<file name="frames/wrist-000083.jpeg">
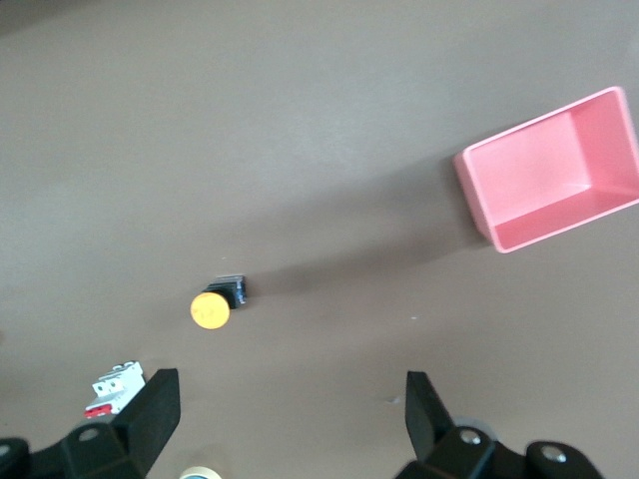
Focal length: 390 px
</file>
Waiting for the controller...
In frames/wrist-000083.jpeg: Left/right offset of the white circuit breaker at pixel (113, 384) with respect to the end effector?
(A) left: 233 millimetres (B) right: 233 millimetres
A
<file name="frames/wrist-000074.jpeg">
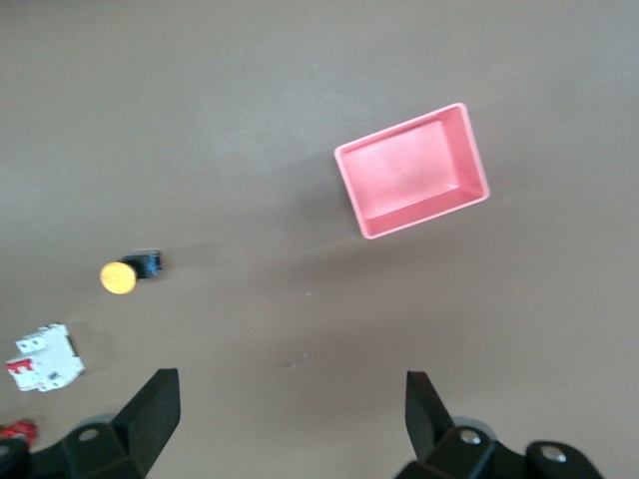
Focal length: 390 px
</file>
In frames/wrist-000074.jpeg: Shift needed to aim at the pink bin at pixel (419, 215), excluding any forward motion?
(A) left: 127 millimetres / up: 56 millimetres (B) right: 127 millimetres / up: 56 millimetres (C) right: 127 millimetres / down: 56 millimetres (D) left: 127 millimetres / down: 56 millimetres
B
